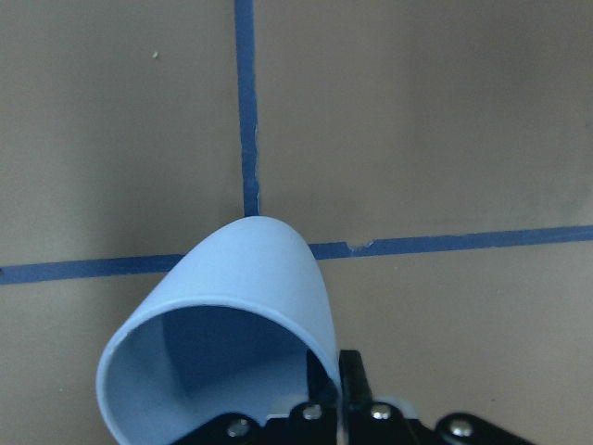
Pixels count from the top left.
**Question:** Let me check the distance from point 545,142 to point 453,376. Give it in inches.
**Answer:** ~6.4 inches

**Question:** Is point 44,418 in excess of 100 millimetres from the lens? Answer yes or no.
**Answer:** Yes

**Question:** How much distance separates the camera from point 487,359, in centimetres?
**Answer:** ~28.9 centimetres

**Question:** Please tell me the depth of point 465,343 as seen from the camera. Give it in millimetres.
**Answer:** ~285 millimetres

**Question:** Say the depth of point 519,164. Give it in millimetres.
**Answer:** ~269 millimetres

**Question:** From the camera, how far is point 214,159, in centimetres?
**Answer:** ~24.4 centimetres

